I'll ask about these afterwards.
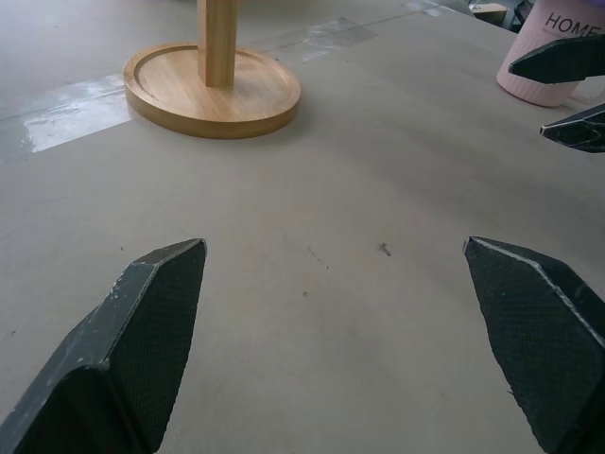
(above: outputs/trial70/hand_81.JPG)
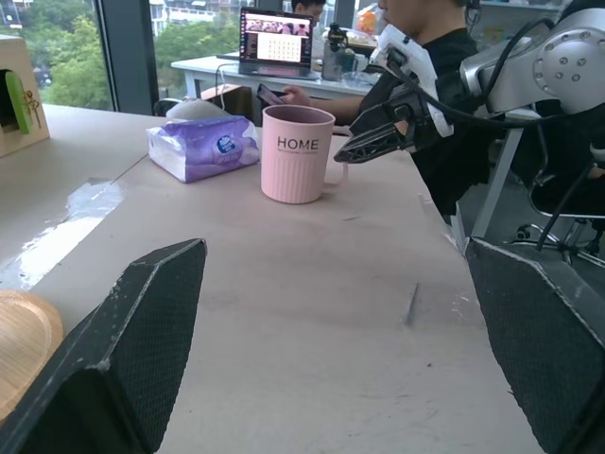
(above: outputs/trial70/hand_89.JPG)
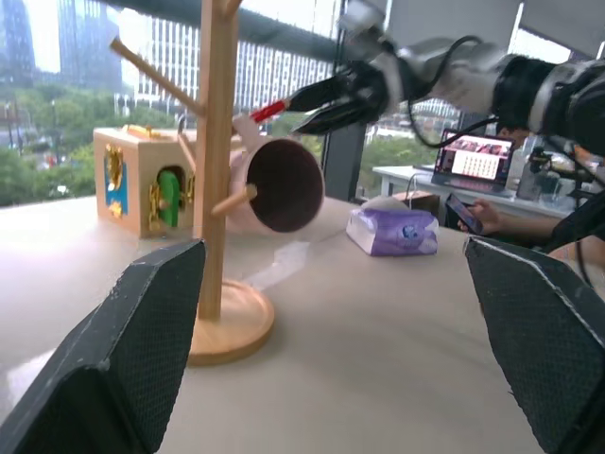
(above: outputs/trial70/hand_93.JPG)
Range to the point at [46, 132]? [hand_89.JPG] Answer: Along the camera's viewing axis, the point at [46, 132] is 50.8 centimetres out.
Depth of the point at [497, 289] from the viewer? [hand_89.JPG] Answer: The point at [497, 289] has a depth from the camera of 8.7 centimetres.
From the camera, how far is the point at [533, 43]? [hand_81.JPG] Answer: The z-distance from the camera to the point at [533, 43] is 33.8 centimetres.
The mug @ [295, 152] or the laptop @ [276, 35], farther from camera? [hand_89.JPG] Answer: Between the mug @ [295, 152] and the laptop @ [276, 35], the one lying at greater depth is the laptop.
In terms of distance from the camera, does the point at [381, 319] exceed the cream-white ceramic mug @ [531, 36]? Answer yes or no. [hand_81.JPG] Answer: no
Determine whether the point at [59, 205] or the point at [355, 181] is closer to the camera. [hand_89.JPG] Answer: Of the point at [355, 181] and the point at [59, 205], the one nearer the lens is the point at [59, 205].
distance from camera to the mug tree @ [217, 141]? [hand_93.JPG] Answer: Along the camera's viewing axis, the mug tree @ [217, 141] is 25.0 centimetres out.
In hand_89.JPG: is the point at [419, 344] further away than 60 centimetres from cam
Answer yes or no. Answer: no
